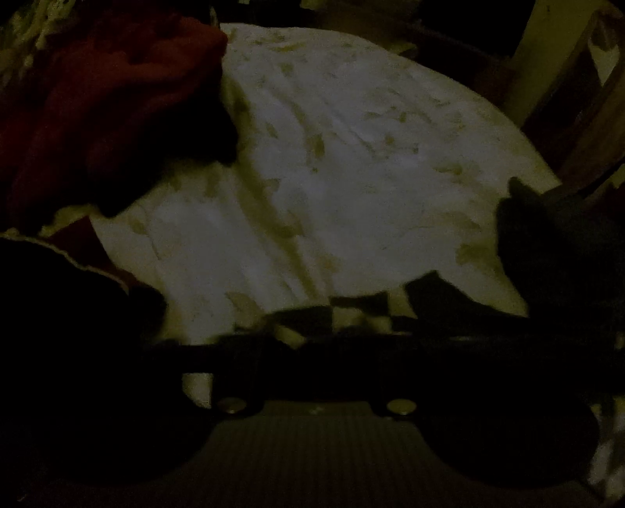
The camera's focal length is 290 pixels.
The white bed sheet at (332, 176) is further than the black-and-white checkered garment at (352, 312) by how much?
about 0.083 m
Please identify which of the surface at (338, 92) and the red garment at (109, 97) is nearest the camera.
the red garment at (109, 97)
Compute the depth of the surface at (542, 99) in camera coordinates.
about 1.215 m
